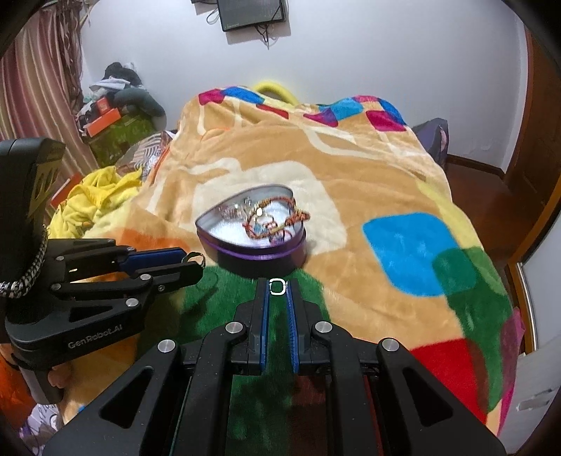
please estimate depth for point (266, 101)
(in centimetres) 65.0
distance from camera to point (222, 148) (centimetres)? 33.9
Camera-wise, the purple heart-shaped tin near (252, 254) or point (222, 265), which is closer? purple heart-shaped tin near (252, 254)
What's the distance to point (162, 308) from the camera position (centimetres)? 15.9
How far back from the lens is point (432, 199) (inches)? 8.2
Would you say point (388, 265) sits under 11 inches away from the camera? yes
